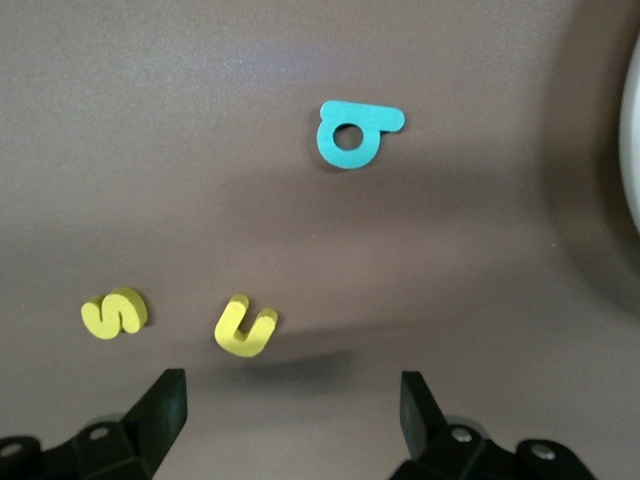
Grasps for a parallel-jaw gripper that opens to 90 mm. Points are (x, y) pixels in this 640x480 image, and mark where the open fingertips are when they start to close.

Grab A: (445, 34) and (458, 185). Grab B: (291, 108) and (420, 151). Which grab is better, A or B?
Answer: B

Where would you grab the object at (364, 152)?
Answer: [[355, 192], [364, 75]]

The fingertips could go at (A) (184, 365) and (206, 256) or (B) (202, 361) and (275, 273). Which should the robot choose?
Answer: B

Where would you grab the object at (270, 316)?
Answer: [[200, 302], [289, 347]]

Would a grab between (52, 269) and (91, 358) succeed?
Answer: No

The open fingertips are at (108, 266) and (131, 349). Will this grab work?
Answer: Yes

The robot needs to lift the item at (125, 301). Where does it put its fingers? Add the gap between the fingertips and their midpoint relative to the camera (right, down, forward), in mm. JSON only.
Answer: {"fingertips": [[98, 267], [136, 350]], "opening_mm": 42, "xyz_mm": [-92, 31, 172]}

